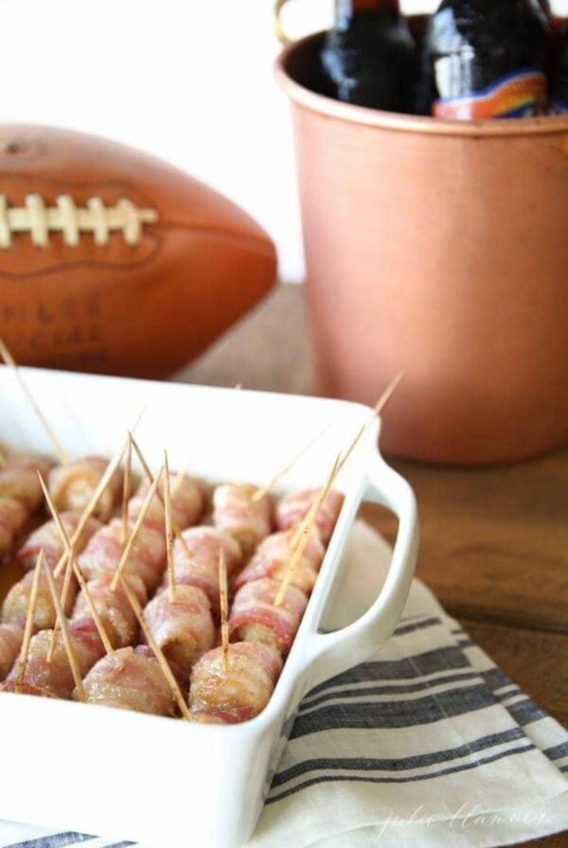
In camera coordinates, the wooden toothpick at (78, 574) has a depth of 504 mm.
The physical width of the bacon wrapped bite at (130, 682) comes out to 27 mm.
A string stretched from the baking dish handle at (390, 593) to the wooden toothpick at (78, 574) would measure 100 mm.
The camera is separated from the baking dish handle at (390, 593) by 487 mm.
